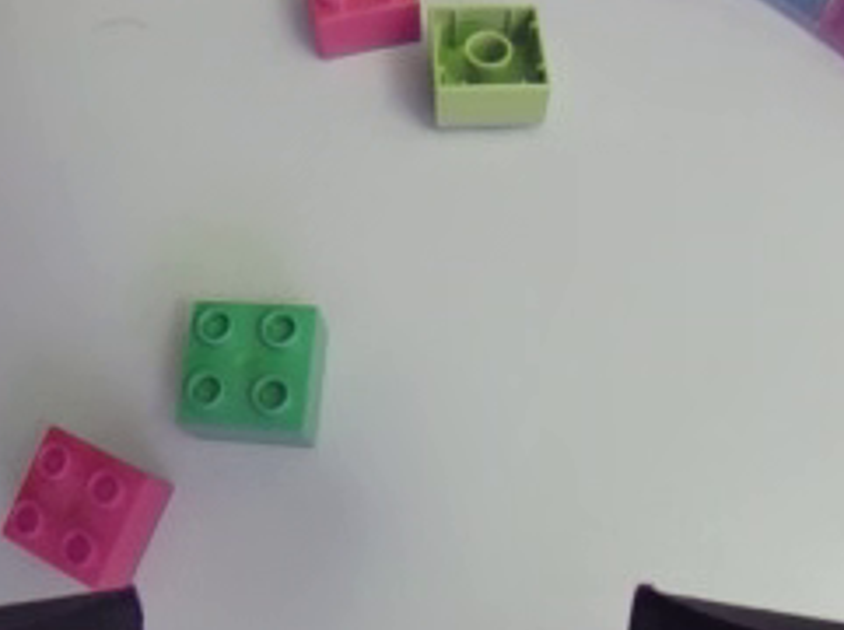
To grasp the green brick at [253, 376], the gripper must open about 1.3 inches.
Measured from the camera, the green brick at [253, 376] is 7.4 inches away.
